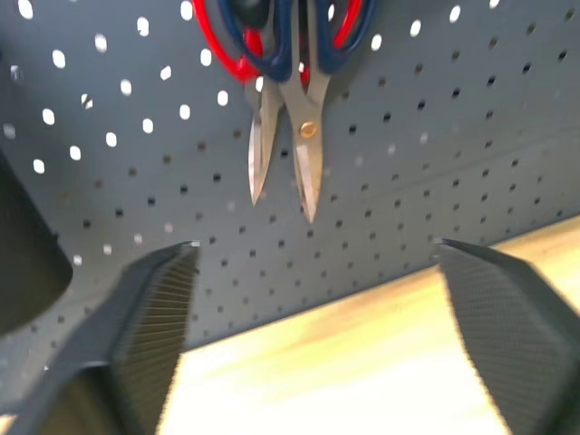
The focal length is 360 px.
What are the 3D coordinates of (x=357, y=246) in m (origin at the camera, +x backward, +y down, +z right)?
(-0.298, 0.023, 0.056)

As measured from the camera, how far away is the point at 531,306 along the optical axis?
2.61 inches

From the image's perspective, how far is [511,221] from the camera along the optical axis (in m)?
0.306

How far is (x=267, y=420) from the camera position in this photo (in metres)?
0.267

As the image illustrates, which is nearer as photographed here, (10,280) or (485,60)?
(10,280)

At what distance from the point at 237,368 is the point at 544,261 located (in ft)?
0.887

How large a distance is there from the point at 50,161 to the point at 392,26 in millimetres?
217

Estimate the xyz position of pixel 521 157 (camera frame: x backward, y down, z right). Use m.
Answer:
(-0.271, -0.047, 0.177)

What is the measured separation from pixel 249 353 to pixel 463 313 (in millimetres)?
255

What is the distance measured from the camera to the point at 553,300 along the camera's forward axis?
6.7 cm

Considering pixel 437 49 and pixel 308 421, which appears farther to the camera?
pixel 308 421

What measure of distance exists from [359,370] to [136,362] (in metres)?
0.241

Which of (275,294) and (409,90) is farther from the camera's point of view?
(275,294)

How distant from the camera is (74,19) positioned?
17.5 centimetres

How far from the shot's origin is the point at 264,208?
0.261 meters

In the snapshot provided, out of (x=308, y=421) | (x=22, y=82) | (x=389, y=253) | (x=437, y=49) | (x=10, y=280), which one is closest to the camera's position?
(x=10, y=280)

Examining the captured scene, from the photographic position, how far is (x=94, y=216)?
243 mm

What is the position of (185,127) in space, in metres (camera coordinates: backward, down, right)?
(-0.214, -0.055, -0.063)

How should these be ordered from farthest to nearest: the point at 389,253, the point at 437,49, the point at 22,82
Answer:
the point at 389,253
the point at 437,49
the point at 22,82

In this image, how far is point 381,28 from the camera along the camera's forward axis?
0.200 m

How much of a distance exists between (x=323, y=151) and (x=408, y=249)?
0.126 meters

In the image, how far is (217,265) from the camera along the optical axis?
11.36 inches

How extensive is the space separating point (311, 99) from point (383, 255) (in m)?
0.158
